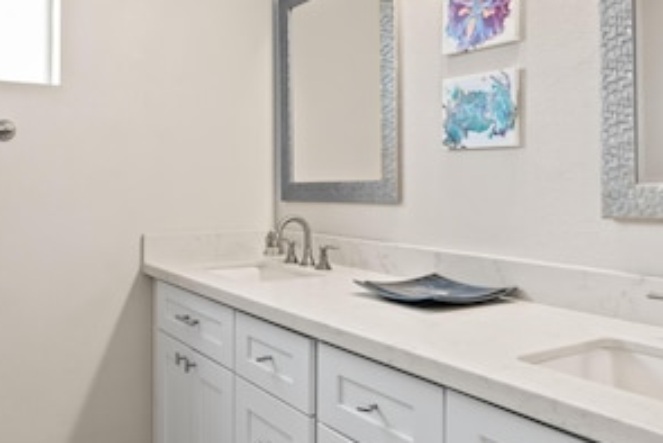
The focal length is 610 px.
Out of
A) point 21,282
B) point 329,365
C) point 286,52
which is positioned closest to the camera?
point 329,365

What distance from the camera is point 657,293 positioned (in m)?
1.36

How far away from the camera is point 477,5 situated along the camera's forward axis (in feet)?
5.59

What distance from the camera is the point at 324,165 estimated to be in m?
2.31

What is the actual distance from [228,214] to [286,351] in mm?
1049

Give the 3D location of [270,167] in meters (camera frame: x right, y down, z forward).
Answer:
(-0.27, -0.23, 2.56)

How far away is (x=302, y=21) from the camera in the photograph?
7.91 feet

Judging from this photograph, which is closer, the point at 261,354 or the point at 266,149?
the point at 261,354

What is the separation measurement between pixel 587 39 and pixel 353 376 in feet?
3.10

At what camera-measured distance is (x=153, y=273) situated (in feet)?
7.20

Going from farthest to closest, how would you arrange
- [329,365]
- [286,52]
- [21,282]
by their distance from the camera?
1. [286,52]
2. [21,282]
3. [329,365]

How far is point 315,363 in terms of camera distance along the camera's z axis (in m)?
1.41

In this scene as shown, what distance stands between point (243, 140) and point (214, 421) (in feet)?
3.68

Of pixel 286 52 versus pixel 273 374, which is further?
pixel 286 52

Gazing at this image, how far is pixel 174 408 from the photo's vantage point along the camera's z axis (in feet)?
6.93

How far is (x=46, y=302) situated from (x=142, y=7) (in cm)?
113

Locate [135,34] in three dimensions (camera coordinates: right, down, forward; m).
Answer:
(-0.74, -0.70, 2.19)

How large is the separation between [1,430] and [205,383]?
746 mm

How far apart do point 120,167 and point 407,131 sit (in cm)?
104

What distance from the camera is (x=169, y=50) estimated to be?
2266 mm

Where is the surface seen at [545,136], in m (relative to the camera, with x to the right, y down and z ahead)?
(0.52, -0.22, 1.58)

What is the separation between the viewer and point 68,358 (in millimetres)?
2100

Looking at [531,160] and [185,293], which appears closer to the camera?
[531,160]
